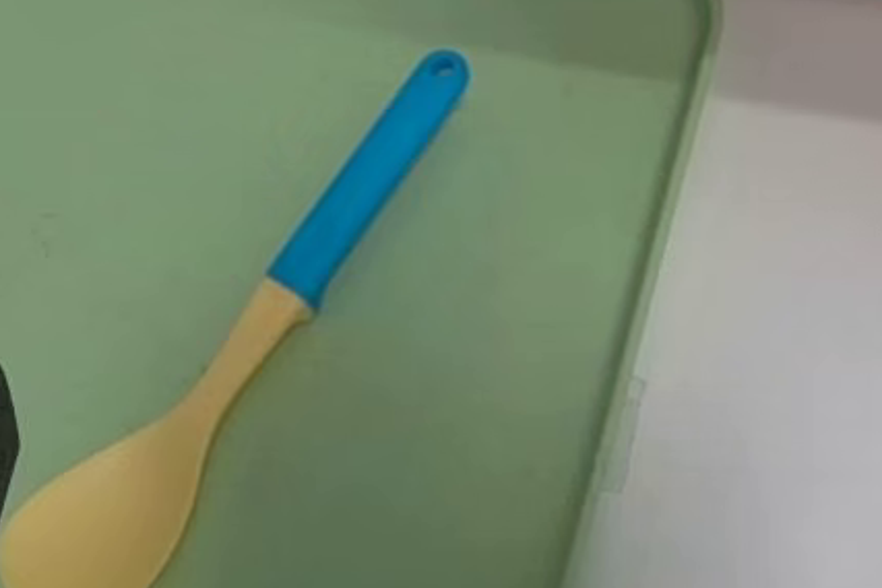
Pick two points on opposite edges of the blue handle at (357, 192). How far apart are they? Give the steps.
Real span ≈ 7.7 cm
Edges: (292, 289), (454, 52)
Apparent span = √((454 - 292)² + (289 - 52)²) = 287 px
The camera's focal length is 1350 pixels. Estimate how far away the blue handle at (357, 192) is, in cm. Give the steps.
Distance = focal length × real span / apparent span = 1350 × 7.7 / 287 = 36.2 cm
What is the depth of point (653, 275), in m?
0.34
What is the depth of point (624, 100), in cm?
36.2
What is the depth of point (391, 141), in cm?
34.8
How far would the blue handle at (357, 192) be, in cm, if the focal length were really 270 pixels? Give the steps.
Distance = focal length × real span / apparent span = 270 × 7.7 / 287 = 7.2 cm
